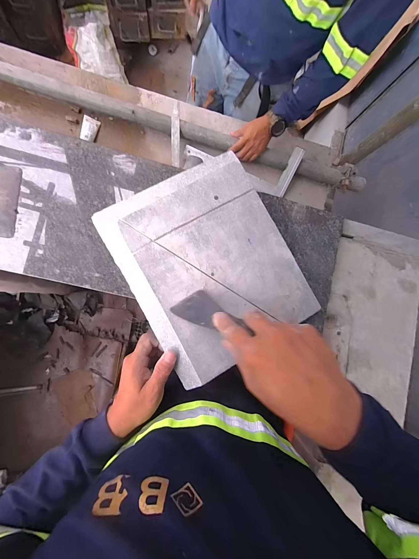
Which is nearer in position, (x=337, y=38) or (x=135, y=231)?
(x=135, y=231)

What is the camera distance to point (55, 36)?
1.356m

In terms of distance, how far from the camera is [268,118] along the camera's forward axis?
704 mm

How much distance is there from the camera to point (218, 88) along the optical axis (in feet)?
2.822

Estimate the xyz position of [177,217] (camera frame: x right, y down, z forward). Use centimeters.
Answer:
(-4.5, -8.7, 33.0)

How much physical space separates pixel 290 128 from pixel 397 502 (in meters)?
2.091

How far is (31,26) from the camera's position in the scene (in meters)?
1.308

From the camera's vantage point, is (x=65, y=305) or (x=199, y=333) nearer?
(x=199, y=333)

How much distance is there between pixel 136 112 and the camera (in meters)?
0.710

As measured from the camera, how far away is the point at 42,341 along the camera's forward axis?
1272mm

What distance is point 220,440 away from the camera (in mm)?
274

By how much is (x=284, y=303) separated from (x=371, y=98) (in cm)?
146.0

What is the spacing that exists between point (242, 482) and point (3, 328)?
1476mm

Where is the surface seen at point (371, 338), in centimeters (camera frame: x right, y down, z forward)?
(27.9, 10.1, 40.4)

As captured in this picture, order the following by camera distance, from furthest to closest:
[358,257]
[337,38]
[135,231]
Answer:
[337,38]
[358,257]
[135,231]

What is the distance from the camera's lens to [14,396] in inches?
48.71

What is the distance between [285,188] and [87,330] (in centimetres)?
124.3

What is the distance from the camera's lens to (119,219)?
12.56 inches

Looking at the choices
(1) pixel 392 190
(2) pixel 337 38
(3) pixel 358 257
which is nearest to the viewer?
(3) pixel 358 257

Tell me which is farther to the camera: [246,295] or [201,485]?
[246,295]

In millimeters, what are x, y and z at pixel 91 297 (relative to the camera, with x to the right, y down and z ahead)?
(-635, 99, 1260)

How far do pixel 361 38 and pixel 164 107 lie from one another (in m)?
0.558

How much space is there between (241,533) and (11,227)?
419mm
